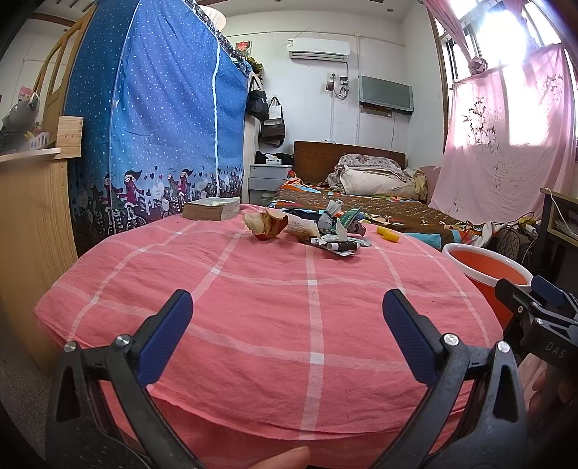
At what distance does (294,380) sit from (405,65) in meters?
3.521

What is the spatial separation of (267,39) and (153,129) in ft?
9.057

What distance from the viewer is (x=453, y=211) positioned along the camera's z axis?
140.1 cm

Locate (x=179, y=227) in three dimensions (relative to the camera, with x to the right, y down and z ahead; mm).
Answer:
(-187, -5, 365)

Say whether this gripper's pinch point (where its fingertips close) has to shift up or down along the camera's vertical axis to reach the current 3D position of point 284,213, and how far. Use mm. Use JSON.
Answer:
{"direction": "up", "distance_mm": 58}

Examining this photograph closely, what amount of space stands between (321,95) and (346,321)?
2.919 metres

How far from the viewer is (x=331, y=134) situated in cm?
256.8

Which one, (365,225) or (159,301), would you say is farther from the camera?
(365,225)

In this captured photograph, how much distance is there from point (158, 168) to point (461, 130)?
2144 millimetres

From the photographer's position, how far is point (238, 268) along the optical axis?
247 mm

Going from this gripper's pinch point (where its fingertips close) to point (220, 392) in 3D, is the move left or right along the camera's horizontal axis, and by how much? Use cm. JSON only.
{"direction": "left", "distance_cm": 3.8}

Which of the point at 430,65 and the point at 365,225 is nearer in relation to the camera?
the point at 365,225

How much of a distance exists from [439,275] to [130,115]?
3.204ft

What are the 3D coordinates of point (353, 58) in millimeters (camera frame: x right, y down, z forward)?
(920, -2297, 2208)

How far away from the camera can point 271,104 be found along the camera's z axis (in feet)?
8.231

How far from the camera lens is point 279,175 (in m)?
2.330

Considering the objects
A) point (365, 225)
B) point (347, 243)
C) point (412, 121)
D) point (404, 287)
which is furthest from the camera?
point (412, 121)

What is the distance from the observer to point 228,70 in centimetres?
124.1

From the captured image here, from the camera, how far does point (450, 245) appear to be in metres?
0.459

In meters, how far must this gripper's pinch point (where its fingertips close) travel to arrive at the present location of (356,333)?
0.076

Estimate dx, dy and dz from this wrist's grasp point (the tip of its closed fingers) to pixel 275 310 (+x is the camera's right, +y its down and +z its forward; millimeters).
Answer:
(-8, 34, 49)

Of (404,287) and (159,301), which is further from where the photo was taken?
(404,287)

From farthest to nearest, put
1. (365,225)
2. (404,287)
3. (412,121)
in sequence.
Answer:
(412,121) > (365,225) > (404,287)

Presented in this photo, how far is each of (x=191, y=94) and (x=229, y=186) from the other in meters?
0.788

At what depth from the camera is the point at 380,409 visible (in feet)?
0.309

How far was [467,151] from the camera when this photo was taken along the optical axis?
123.5 cm

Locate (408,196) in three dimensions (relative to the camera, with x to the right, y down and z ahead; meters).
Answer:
(1.279, -0.350, 2.029)
